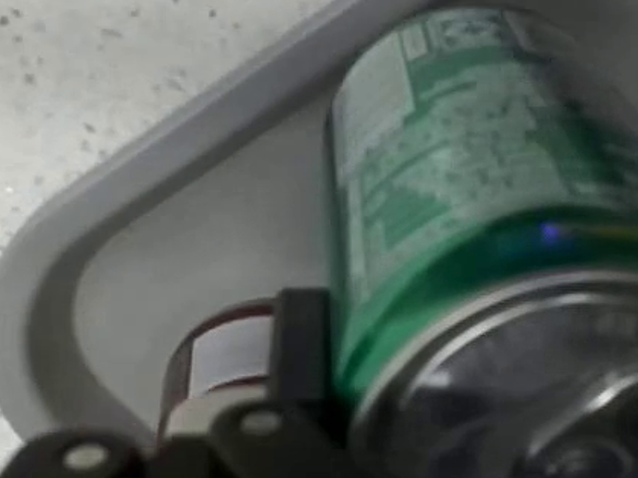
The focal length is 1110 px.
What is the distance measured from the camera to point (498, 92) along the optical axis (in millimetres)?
167

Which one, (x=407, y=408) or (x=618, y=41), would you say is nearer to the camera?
(x=407, y=408)

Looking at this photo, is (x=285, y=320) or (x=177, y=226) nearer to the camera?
(x=285, y=320)

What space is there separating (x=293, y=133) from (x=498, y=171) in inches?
4.79

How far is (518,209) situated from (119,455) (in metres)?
0.056

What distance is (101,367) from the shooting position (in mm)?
296

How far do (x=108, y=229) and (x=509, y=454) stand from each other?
0.502 ft

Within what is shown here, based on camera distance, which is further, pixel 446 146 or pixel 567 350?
pixel 446 146

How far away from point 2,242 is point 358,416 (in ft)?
0.553

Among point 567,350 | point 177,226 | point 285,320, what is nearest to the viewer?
point 567,350

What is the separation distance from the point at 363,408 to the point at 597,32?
149 mm

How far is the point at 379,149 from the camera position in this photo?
0.169 meters

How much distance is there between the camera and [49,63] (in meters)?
0.253

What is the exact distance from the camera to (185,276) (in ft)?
0.925

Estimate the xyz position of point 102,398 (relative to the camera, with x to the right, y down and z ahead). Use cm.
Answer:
(-5.8, 4.3, 29.9)

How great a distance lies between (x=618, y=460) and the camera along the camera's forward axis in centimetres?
13.5

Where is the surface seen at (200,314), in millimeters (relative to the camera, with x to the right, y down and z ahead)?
(-31, 20, 288)

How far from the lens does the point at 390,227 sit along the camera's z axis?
149 mm

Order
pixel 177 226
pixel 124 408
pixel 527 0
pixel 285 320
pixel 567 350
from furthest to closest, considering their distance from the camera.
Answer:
1. pixel 124 408
2. pixel 177 226
3. pixel 527 0
4. pixel 285 320
5. pixel 567 350

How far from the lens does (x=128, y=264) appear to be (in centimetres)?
27.9

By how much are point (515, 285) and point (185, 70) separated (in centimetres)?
14.7

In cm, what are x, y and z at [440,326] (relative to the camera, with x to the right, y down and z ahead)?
(1.4, 1.0, 12.8)

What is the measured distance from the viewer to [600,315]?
0.415ft
